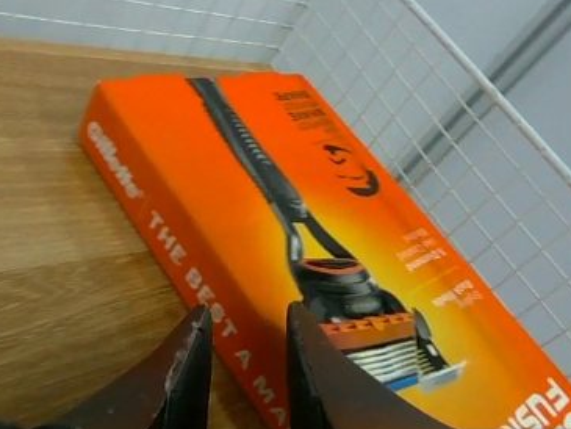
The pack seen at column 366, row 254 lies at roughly 19.7 centimetres from the camera.
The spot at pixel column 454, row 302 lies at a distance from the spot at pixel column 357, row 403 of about 12.8 centimetres.
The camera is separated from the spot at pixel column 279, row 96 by 23.2 centimetres.
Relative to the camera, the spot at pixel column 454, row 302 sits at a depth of 20.6 centimetres.
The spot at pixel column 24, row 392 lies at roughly 13.3 centimetres from the camera.
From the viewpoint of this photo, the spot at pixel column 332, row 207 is 20.4 centimetres away.
